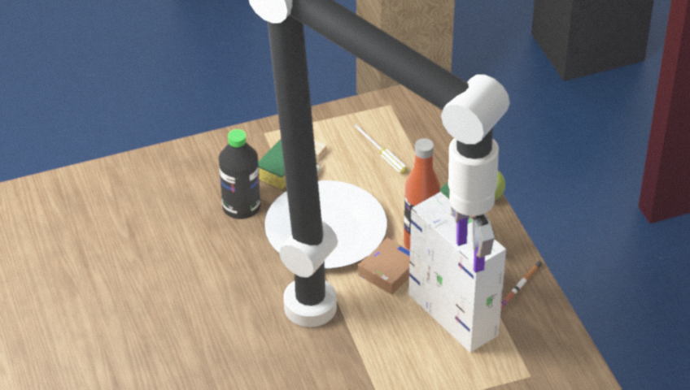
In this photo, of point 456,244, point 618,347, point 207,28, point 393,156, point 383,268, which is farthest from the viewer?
point 207,28

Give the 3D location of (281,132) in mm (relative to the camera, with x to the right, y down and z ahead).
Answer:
(-97, -94, 2666)

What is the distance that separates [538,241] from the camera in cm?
431.6

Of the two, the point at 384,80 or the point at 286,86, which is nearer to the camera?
the point at 286,86

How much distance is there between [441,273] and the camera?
9.323ft

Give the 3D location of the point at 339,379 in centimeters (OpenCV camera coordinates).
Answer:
(-0.9, 29.8, 284.6)

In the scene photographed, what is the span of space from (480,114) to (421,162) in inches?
20.85

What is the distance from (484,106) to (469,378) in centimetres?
61.5

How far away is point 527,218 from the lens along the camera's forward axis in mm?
4372

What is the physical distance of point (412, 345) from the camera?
9.496 feet

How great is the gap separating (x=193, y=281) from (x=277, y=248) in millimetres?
156

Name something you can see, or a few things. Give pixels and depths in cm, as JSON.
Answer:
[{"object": "box", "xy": [386, 266], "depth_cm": 298.3}, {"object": "screwdriver", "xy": [387, 155], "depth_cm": 319.3}]

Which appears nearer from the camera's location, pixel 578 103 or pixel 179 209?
pixel 179 209

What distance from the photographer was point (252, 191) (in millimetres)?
3067

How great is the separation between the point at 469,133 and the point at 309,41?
248.8 cm

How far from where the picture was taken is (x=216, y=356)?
2881 millimetres

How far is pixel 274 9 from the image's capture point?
2477 mm

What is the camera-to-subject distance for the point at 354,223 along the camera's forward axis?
3.09 metres
